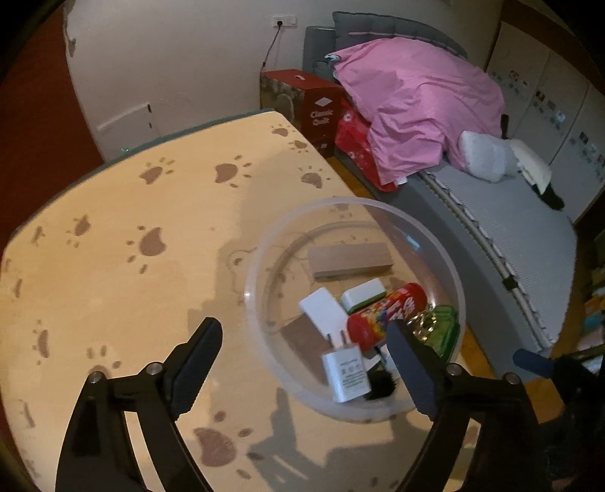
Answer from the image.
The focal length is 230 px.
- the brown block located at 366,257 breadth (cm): 3.3
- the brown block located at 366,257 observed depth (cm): 24.5
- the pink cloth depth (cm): 75.4
